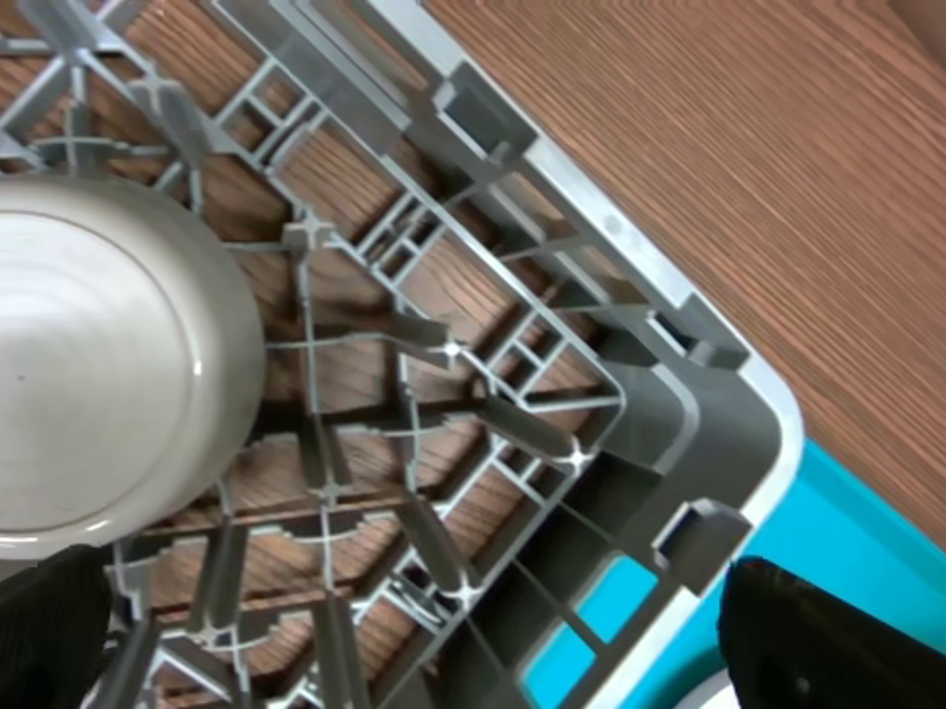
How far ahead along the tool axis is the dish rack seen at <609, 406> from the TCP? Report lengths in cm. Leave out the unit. 17.5
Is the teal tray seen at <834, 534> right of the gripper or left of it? right
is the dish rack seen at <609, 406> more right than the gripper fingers yes
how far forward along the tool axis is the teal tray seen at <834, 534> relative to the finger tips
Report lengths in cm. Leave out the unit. 18.7
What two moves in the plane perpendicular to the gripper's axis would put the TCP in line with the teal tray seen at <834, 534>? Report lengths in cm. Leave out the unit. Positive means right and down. 21.9, 15.8
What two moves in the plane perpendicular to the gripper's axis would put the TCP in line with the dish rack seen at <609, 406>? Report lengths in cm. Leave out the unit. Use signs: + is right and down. 8.6, 7.3
